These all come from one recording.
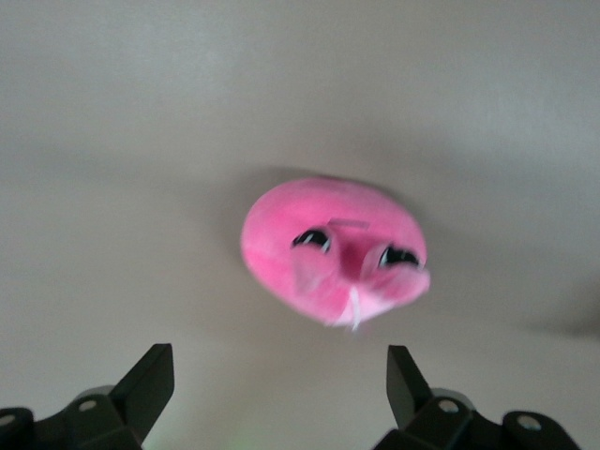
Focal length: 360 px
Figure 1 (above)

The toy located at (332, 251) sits 27.9 cm from the camera.
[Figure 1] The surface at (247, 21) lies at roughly 37.3 cm from the camera.
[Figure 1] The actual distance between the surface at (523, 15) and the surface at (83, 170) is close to 51.3 cm.
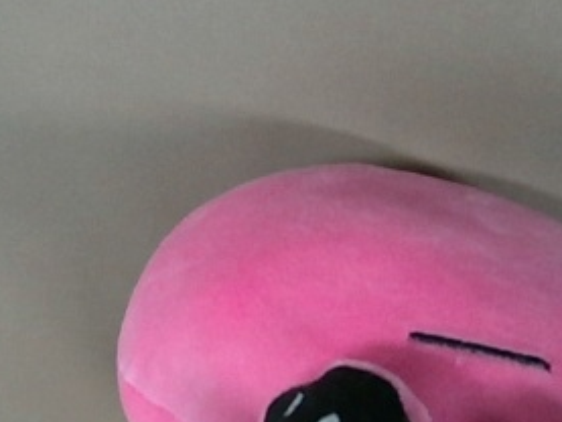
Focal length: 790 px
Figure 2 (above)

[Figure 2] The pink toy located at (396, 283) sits 18.8 cm from the camera.
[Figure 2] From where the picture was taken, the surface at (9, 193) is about 32.2 cm away.
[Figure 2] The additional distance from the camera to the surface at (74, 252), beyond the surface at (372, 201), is 11.1 cm.
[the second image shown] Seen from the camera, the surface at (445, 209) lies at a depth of 22.4 cm.
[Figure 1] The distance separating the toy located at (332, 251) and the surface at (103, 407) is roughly 19.4 cm.
